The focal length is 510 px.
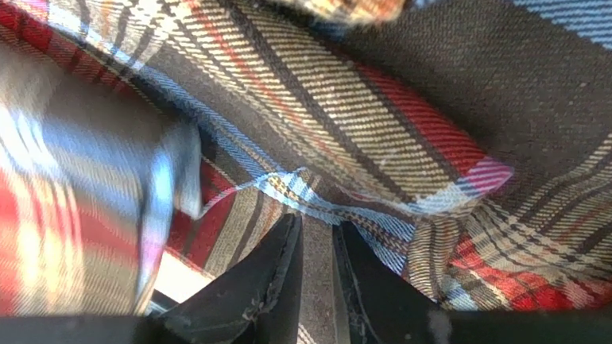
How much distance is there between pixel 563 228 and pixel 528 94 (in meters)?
0.033

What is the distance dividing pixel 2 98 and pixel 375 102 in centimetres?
9.9

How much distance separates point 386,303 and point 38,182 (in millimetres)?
116

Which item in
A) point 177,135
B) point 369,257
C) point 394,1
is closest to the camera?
point 394,1

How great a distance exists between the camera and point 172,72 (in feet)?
0.376

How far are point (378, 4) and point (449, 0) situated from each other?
1.2 cm

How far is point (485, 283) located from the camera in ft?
0.442

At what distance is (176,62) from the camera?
105mm

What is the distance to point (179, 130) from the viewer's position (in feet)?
0.446

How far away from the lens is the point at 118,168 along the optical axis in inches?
5.28

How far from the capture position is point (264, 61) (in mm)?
88

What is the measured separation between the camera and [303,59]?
8.8cm

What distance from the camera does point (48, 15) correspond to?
116 mm

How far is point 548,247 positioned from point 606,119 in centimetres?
3.7

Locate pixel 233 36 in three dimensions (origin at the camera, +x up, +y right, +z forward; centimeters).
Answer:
(2.3, -1.2, 8.8)

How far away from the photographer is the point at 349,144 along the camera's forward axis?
0.091m

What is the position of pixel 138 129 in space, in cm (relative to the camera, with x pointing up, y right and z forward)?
(1.1, -4.3, 13.2)

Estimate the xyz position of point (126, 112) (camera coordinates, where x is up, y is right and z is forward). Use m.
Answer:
(0.015, -0.046, 0.133)

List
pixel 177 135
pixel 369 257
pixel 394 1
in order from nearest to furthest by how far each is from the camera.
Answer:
pixel 394 1 < pixel 369 257 < pixel 177 135

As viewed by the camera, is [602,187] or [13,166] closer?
[602,187]

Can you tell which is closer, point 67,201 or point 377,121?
point 377,121

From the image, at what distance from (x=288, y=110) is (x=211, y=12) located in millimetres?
21

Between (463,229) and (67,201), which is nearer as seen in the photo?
(463,229)
